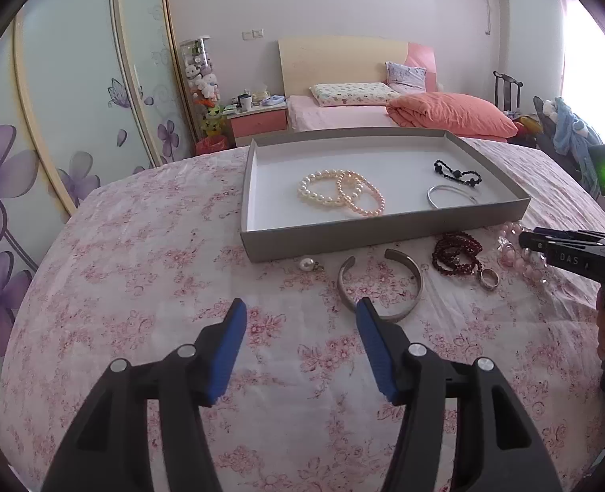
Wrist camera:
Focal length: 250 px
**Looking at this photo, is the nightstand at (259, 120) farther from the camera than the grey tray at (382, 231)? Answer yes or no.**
yes

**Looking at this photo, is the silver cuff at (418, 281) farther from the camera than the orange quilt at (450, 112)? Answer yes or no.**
no

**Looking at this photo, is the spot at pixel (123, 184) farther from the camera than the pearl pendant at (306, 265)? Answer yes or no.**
yes

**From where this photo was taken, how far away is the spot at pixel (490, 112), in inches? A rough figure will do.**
about 36 inches

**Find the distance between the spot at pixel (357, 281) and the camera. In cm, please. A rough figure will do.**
about 19 centimetres

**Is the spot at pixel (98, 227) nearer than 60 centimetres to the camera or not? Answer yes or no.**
yes

